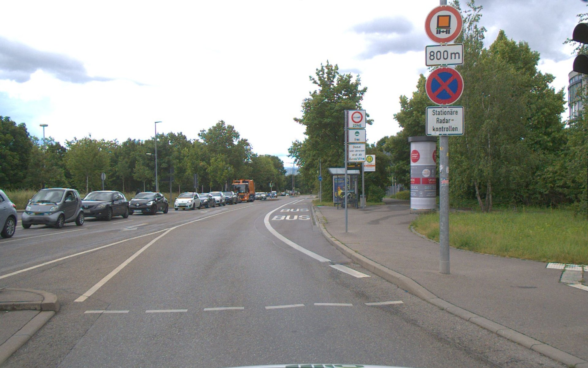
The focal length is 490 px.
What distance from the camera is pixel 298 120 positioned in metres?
43.2

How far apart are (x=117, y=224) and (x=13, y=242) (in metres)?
7.42

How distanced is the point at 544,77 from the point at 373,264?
31947 mm

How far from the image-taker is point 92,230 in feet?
60.7

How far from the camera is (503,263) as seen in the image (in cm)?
998

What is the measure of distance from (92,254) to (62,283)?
3.62 meters

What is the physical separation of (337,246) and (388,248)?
1691 mm

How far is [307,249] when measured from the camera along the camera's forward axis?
1256 centimetres

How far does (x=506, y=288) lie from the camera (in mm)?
7409

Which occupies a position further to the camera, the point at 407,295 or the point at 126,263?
the point at 126,263

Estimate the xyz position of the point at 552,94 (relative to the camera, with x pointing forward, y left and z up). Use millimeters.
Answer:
(32821, -16863, 5481)

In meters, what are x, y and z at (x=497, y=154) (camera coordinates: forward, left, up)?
(22.76, -9.16, 1.17)

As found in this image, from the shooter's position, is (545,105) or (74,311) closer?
(74,311)

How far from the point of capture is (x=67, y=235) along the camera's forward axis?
653 inches

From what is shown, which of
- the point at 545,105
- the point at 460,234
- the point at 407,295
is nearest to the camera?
the point at 407,295

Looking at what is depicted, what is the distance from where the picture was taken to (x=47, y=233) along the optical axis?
18.0 meters

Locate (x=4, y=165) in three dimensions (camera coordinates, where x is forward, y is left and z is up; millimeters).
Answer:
(43807, 26045, 1302)

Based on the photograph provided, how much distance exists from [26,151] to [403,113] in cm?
3628

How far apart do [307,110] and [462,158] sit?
2106 cm

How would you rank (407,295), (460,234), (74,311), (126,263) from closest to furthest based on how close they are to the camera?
(74,311) → (407,295) → (126,263) → (460,234)

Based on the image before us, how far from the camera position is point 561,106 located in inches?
1267

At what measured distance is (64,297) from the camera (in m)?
7.16
